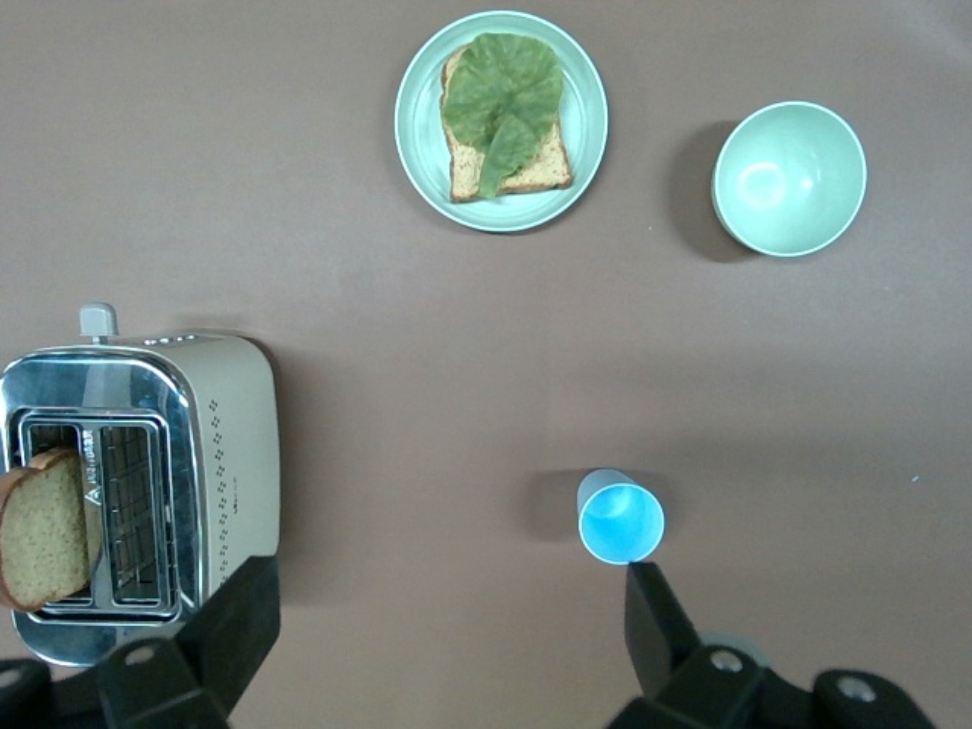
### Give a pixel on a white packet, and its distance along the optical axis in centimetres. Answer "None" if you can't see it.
None

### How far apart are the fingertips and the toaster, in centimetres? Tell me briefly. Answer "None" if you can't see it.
My estimate: 39.1 cm.

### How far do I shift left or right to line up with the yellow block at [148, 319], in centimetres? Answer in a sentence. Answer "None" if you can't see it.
None

